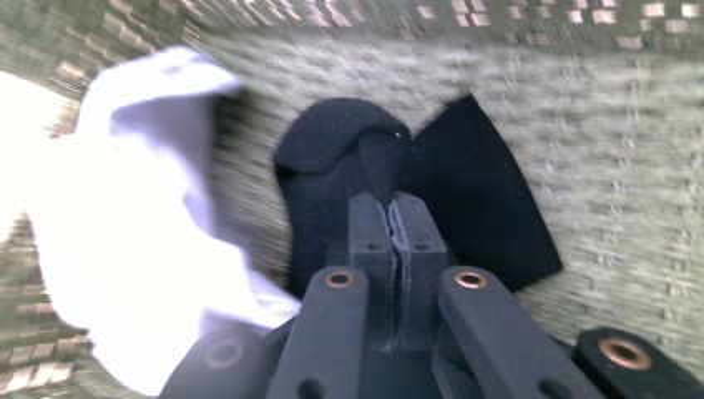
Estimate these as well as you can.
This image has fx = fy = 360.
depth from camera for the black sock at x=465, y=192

Estimated at 6.4 inches.

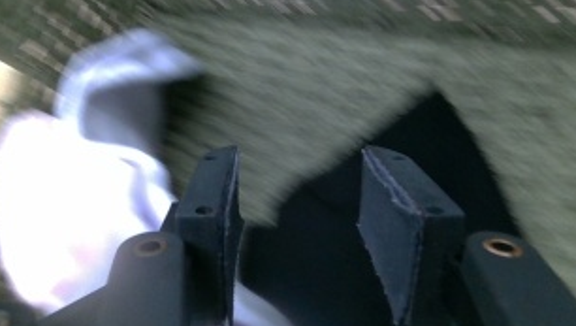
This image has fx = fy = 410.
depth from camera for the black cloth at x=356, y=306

Estimated at 7.2 inches.

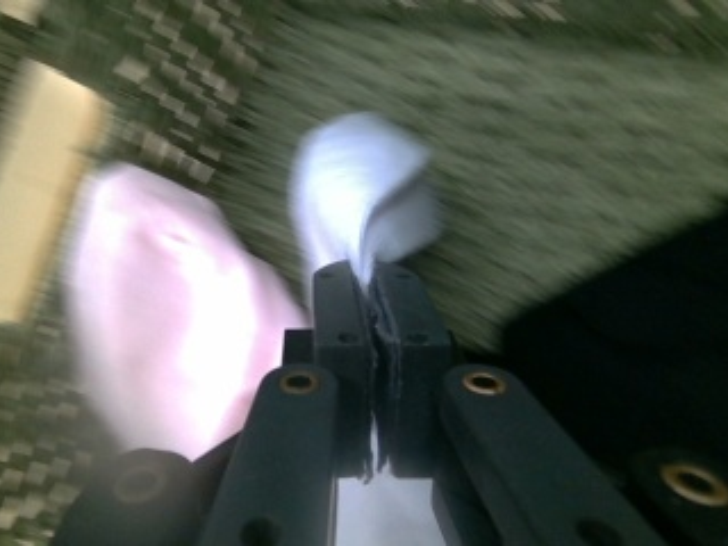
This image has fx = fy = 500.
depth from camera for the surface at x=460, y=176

Estimated at 7.3 inches.

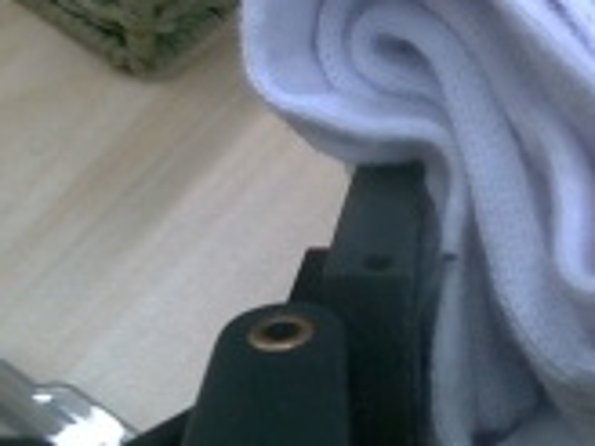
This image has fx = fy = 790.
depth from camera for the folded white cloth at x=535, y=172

Estimated at 3.2 inches.

